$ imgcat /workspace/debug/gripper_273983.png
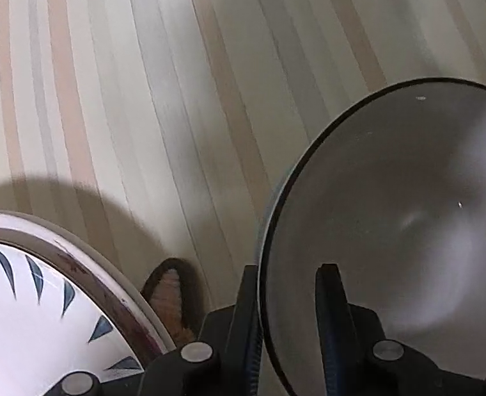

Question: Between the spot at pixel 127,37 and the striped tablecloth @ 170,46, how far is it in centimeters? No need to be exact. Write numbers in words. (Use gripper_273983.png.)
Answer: Three centimetres.

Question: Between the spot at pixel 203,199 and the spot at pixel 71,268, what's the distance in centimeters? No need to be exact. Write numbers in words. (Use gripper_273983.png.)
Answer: Eight centimetres.

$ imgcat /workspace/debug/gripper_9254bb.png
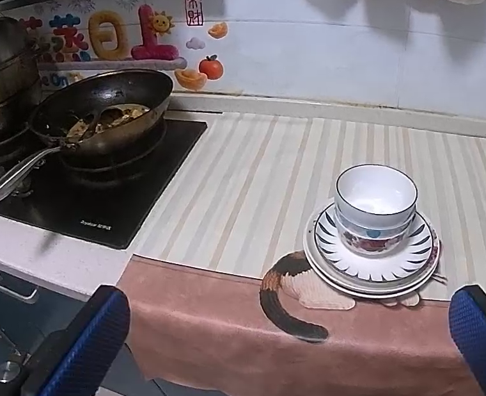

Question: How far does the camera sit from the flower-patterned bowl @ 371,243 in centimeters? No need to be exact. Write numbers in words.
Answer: Fifty centimetres.

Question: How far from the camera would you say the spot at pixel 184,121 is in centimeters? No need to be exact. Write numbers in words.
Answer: Ninety-two centimetres.

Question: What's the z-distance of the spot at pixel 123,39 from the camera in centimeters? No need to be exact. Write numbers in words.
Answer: Ninety centimetres.

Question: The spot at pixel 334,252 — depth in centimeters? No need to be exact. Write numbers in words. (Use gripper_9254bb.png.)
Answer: Fifty-five centimetres.

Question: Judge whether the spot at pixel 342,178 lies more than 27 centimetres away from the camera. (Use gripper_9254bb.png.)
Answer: Yes.

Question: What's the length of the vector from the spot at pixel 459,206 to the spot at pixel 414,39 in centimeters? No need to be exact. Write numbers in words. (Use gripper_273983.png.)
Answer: Thirteen centimetres.

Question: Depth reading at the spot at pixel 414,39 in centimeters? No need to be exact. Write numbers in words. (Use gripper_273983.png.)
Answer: Twenty-two centimetres.

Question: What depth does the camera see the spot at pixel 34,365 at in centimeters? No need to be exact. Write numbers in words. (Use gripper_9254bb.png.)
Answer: Eight centimetres.

